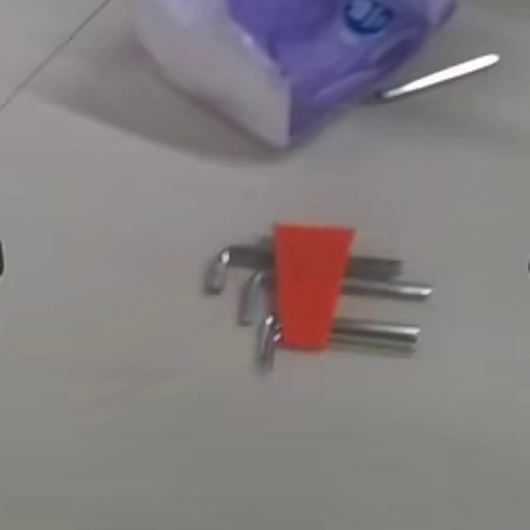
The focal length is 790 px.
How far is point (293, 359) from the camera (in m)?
0.252
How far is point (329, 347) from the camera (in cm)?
25.4
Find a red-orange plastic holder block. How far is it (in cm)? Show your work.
Pixel: (309, 254)
Edge pixels: (277, 286), (341, 286)
Apparent size = 341 − 277 = 64 px
Real size ≈ 2.2 cm
Depth = focal length × real size ÷ apparent size = 790 × 2.2 ÷ 64 = 27.2 cm
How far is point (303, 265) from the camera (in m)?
0.271
